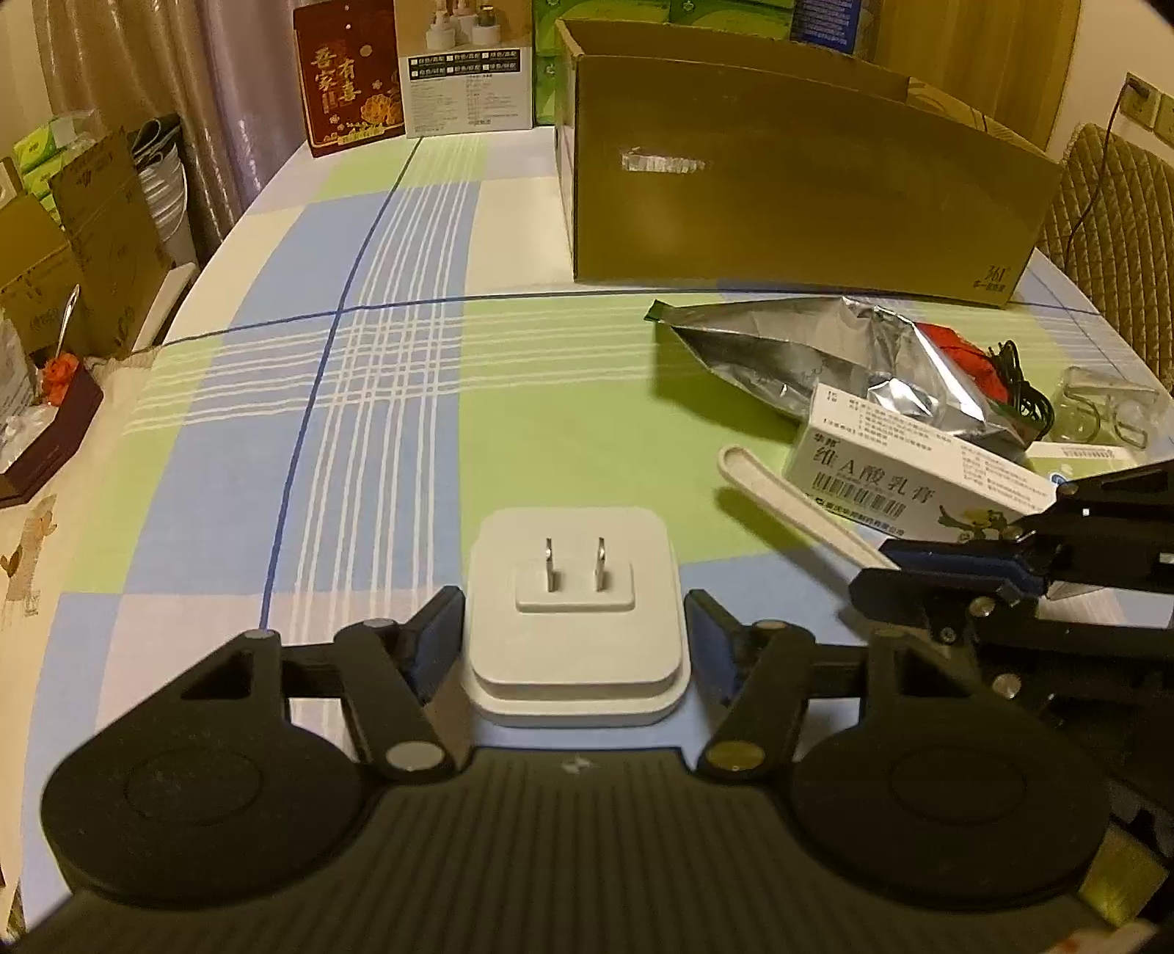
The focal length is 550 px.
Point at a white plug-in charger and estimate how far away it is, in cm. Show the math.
Position in the image: (572, 610)
Edges: (465, 616), (682, 616)
Apparent size = 682 - 465 = 217 px
Actual size: about 5.6 cm
Distance = focal length * actual size / apparent size = 550 * 5.6 / 217 = 14.2 cm
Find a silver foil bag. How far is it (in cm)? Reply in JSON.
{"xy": [776, 349], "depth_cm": 20.1}
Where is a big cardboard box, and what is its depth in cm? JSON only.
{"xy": [715, 157], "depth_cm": 23.8}
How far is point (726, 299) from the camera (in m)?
0.297
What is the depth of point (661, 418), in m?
0.231
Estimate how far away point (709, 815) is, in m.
0.050
